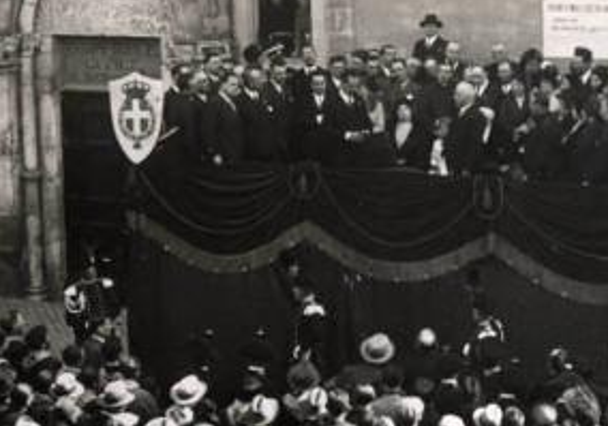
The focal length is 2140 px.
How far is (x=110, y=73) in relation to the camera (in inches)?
626

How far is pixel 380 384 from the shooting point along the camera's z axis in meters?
14.4

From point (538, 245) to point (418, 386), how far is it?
130 centimetres

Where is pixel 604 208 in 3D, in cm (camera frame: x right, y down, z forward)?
(205, -3, 1452)

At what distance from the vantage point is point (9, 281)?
52.4 ft

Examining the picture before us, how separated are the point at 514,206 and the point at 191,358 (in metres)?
2.57

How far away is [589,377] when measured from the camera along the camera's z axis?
14.3m

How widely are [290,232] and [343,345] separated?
36.6 inches

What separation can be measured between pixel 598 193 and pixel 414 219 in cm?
141

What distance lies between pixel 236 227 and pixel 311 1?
1.81m

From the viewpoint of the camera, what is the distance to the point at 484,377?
14371 millimetres

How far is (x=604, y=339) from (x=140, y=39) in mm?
4147

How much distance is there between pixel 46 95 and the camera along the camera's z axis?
16.2m

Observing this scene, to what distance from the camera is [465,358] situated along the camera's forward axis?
577 inches

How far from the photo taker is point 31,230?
52.6 ft

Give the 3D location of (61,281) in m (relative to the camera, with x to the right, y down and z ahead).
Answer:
(-1.80, 0.51, 15.92)

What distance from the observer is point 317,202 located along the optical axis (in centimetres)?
1540

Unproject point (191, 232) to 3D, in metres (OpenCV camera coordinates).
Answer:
(-0.82, 0.14, 15.72)
